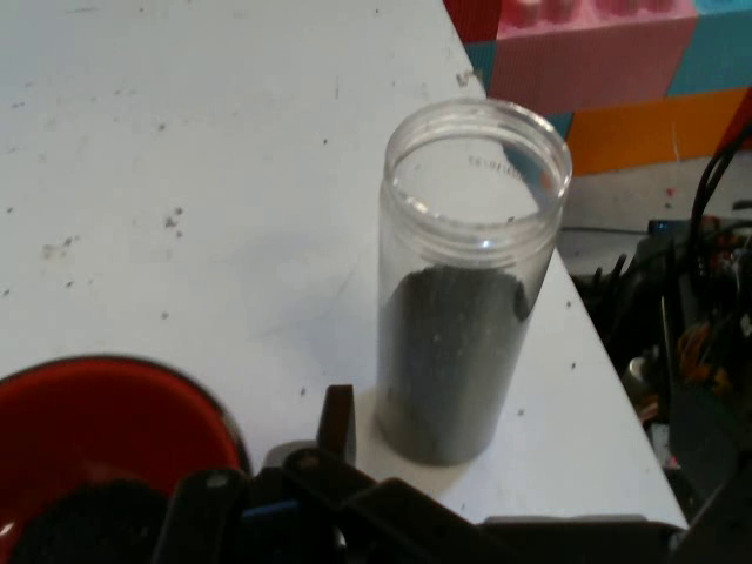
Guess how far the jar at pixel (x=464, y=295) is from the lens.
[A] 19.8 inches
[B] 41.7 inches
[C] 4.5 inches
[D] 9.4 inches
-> D
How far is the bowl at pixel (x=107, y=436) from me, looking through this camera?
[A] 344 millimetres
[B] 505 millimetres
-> A
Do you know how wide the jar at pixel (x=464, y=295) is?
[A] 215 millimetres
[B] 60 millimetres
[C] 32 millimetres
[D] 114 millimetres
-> B
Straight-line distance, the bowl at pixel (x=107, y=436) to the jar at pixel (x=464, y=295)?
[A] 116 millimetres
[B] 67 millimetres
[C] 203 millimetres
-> C
